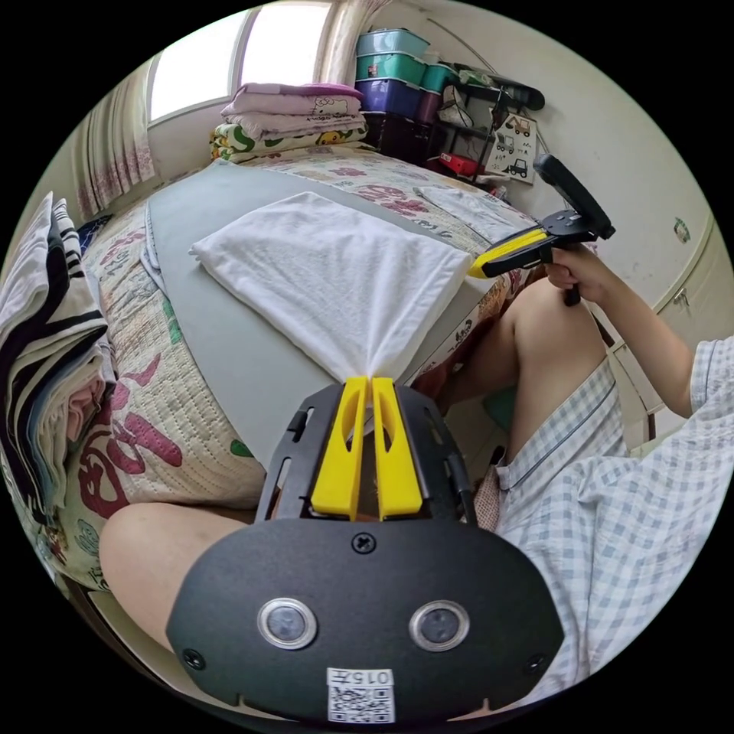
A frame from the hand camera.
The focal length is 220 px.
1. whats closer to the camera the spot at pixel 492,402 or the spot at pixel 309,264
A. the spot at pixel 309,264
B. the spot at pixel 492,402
A. the spot at pixel 309,264
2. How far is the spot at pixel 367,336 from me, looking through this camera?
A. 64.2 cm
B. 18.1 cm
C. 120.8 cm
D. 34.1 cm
D. 34.1 cm
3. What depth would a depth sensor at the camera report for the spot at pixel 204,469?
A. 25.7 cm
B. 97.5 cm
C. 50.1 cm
A. 25.7 cm
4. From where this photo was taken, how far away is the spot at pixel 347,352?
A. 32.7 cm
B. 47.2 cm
A. 32.7 cm
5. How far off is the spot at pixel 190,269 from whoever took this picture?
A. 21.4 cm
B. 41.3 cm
B. 41.3 cm
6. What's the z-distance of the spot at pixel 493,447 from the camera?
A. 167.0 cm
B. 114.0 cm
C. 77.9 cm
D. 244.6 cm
B. 114.0 cm
